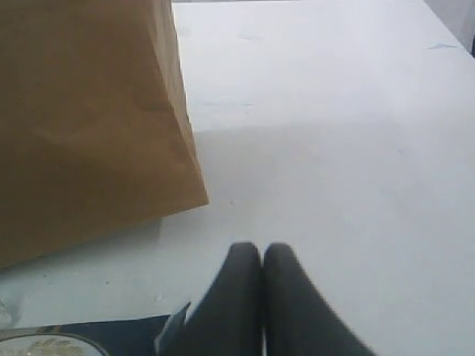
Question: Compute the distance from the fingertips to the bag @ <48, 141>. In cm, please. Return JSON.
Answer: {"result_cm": 18.9}

